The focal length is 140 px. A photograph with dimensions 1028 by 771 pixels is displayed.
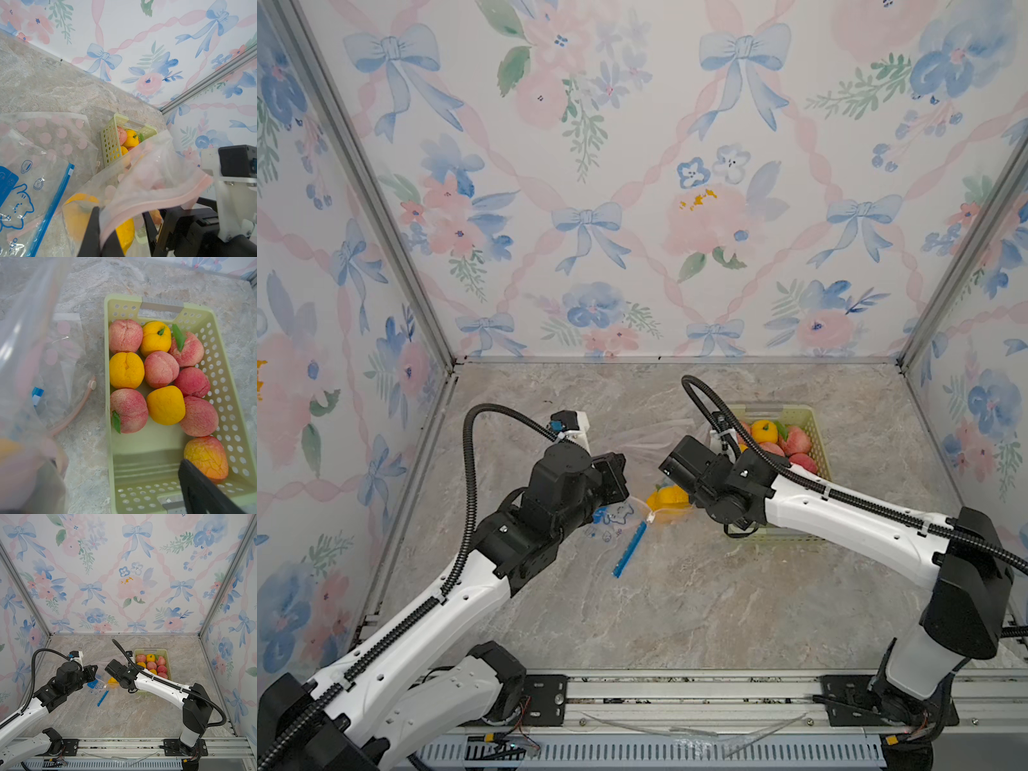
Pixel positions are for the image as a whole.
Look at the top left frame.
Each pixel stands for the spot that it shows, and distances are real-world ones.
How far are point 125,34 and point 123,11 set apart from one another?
6.7cm

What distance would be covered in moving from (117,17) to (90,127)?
329 mm

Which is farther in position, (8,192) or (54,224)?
(54,224)

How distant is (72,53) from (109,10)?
6.77 inches

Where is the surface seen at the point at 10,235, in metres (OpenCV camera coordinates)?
(-0.193, 0.165, 0.203)

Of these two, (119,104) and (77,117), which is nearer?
(77,117)

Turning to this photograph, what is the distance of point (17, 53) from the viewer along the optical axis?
350 millimetres

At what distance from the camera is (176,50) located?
62.0 centimetres

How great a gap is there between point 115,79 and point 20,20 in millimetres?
382

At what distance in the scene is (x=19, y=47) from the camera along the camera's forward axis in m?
0.363

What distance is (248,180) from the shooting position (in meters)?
0.166

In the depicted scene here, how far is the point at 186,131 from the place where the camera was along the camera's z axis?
828 millimetres

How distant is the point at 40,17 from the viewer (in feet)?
1.237

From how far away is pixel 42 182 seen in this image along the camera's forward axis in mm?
269

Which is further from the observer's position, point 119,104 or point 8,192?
point 119,104

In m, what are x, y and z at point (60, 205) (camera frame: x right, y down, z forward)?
(-0.141, 0.150, 0.278)

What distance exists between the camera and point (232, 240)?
0.172 meters
